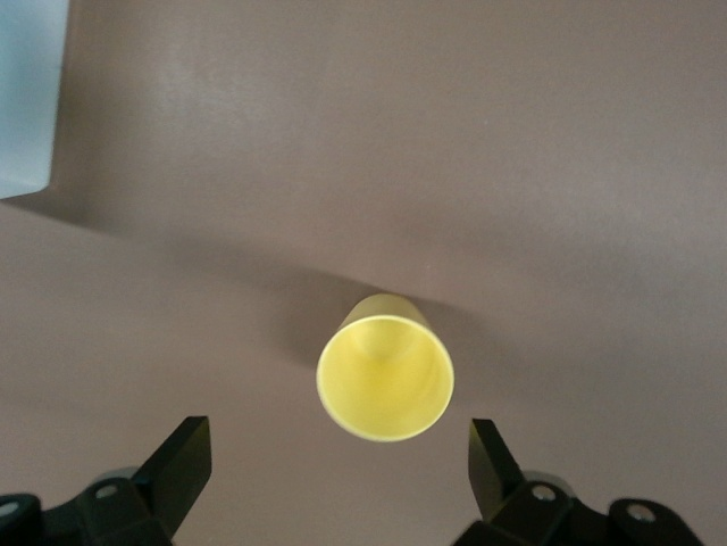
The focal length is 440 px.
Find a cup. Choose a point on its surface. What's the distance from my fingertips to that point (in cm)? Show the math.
Where the fingertips would meet: pixel (339, 444), depth: about 16.4 cm
Cup: pixel (386, 367), depth: about 32.2 cm
Forward = object depth - fingertip depth = 32.2 - 16.4 = 15.8 cm
Right of the fingertips: about 2.5 cm
Down from the fingertips: about 0.3 cm
Straight-line distance = sqrt(forward^2 + right^2 + down^2) = sqrt(15.8^2 + 2.5^2 + 0.3^2) = 16.0 cm
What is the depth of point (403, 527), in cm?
36.6
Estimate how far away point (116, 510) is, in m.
0.097
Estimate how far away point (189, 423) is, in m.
0.142
